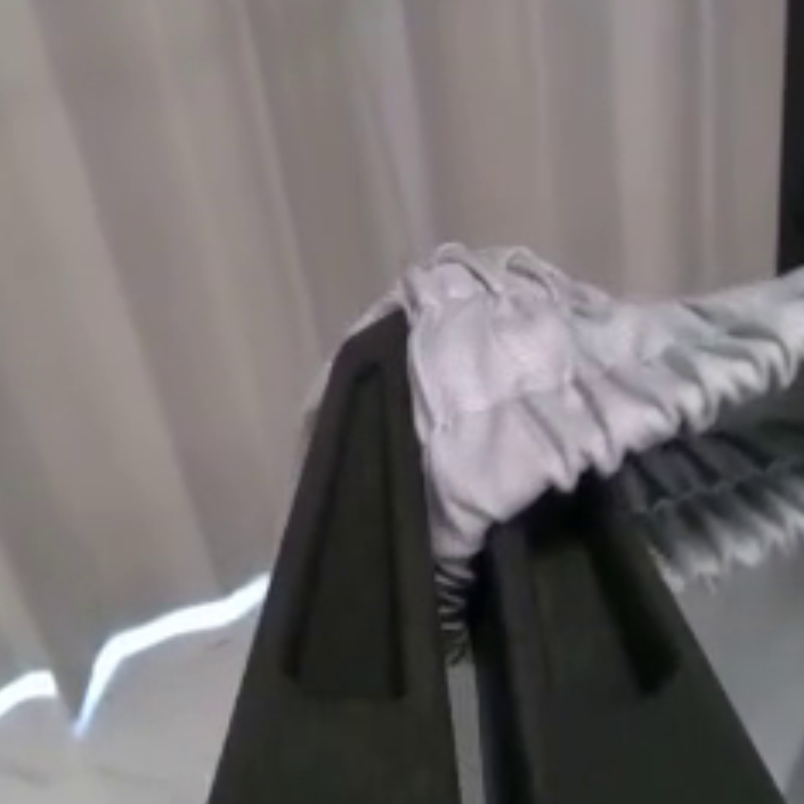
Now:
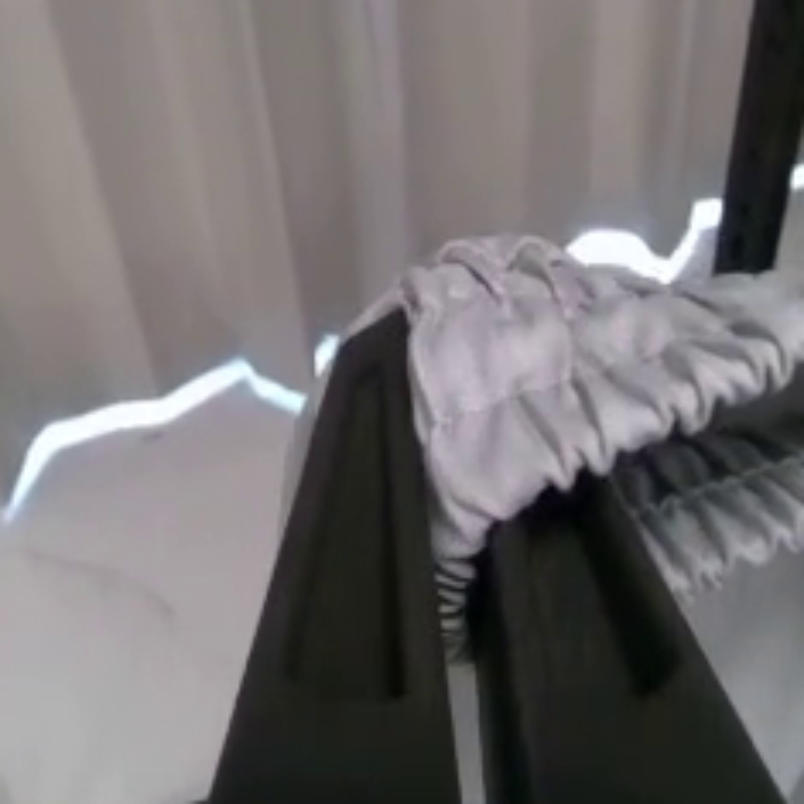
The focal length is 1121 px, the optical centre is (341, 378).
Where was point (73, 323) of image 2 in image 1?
[137, 533]
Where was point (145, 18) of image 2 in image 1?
[196, 240]
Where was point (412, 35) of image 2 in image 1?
[449, 236]
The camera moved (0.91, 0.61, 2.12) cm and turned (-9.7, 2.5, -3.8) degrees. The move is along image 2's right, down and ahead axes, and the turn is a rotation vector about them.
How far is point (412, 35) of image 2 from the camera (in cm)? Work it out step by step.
Match in image 1: (449, 236)
Lens distortion: small
Corrected for the turn = (449, 236) rotated by (9.7, -2.5, 3.8) degrees = (419, 44)
Shift in y = 44 − 35 = 9 px, too small to triangulate
Depth by eye ≈ 129.7 cm
